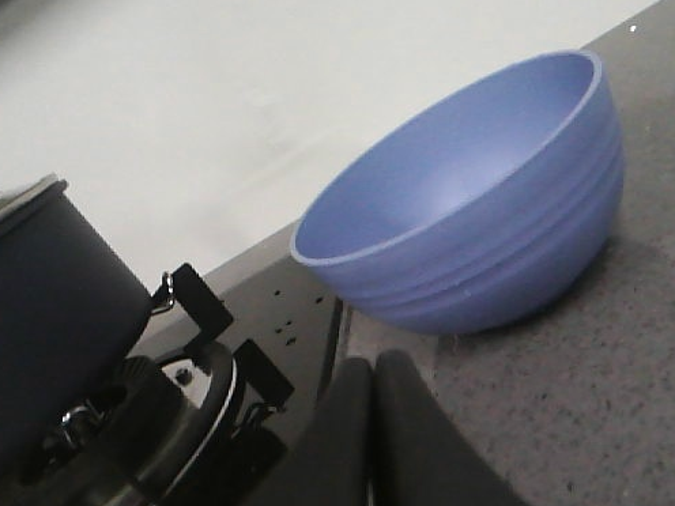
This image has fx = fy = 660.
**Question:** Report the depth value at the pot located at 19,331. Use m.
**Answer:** 0.300

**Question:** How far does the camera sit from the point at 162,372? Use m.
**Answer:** 0.391

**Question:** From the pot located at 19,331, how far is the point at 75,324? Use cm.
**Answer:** 2.4

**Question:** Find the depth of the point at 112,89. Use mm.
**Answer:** 581

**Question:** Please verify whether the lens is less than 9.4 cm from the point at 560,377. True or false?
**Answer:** false

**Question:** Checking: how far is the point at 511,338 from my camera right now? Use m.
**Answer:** 0.269

